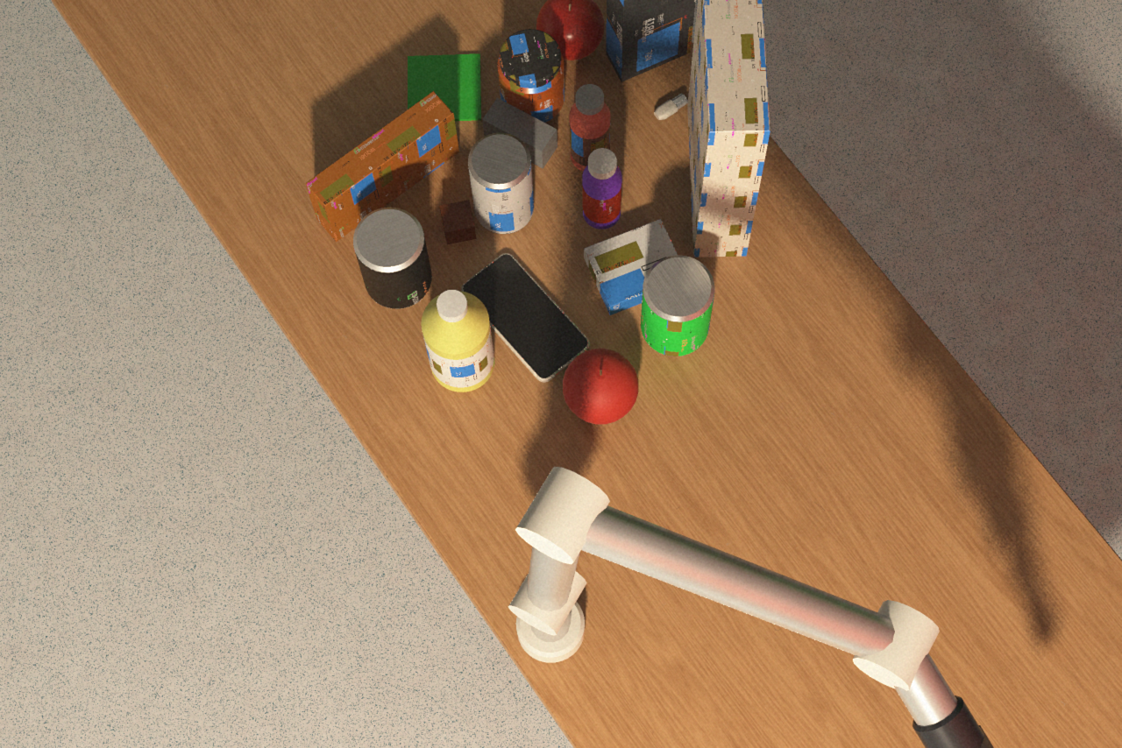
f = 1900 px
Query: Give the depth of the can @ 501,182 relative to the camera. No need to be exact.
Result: 2.0 meters
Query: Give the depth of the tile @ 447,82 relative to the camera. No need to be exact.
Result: 2.1 meters
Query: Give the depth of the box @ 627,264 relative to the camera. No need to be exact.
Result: 2.0 meters
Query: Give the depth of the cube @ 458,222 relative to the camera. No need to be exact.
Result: 2.1 meters
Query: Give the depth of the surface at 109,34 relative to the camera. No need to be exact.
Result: 2.2 meters
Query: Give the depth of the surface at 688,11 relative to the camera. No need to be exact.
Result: 2.1 meters
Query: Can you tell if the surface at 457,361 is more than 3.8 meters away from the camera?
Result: no
